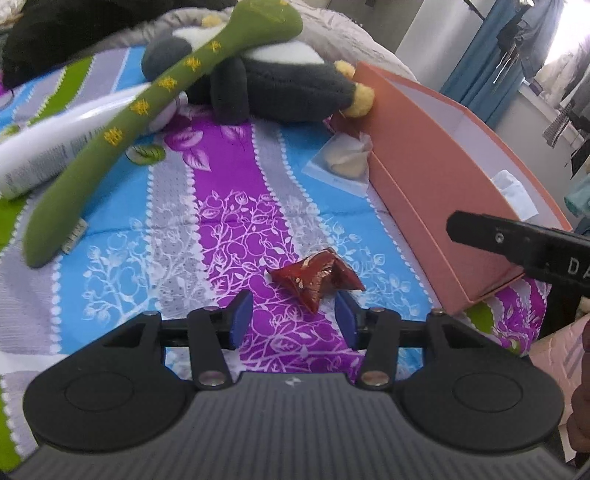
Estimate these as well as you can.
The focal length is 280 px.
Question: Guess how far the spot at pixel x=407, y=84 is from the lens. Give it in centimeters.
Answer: I'd estimate 38.9 cm.

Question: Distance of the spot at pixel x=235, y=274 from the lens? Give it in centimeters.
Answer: The camera is 19.9 cm from the spot at pixel x=235, y=274.

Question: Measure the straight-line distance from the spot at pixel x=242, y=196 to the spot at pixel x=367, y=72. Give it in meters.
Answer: About 0.253 m, straight-line.

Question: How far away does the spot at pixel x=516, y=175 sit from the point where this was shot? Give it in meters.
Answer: About 0.384 m from the camera.

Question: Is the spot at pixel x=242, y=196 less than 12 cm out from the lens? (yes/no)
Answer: No

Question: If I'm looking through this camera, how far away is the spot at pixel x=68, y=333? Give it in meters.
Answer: 0.124 m.

